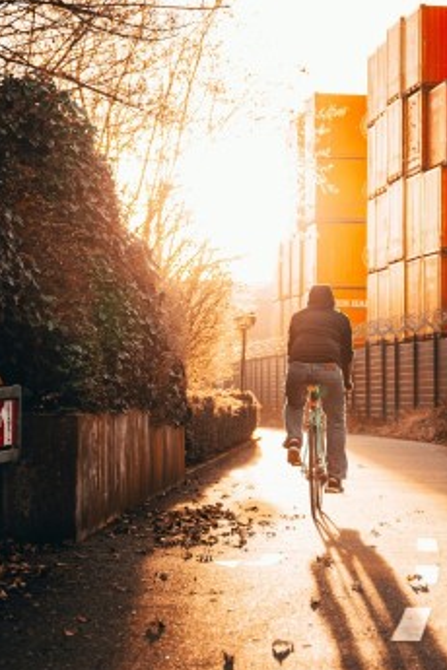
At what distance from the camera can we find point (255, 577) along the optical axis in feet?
29.0

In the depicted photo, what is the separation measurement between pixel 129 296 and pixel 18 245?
1959 millimetres

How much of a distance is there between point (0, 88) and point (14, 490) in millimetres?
3461

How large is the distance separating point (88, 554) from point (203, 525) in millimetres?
2265

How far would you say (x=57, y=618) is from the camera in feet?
23.7

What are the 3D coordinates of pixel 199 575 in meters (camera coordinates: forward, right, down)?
(8.90, -0.14, 1.44)

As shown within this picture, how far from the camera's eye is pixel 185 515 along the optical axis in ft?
41.0

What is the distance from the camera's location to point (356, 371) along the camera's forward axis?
169 feet

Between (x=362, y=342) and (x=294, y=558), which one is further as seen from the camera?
(x=362, y=342)

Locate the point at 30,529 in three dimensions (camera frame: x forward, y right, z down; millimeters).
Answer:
(9851, -1268, 1278)

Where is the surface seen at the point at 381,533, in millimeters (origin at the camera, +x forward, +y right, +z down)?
(11622, 1245, 1559)

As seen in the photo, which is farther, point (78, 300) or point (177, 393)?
point (177, 393)

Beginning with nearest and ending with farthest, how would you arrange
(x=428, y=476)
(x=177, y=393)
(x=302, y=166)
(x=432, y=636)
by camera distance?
(x=432, y=636) → (x=177, y=393) → (x=428, y=476) → (x=302, y=166)

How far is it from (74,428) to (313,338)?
10.6ft

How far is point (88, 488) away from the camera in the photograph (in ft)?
34.1

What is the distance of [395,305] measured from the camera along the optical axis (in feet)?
172

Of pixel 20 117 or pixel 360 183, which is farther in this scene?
pixel 360 183

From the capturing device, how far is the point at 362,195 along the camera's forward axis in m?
65.5

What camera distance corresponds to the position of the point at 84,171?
479 inches

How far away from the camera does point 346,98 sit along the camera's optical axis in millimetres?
64644

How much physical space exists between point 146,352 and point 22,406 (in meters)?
3.14

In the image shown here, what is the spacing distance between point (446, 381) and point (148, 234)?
1377 centimetres

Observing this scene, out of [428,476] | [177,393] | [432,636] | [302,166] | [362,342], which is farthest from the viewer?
[362,342]
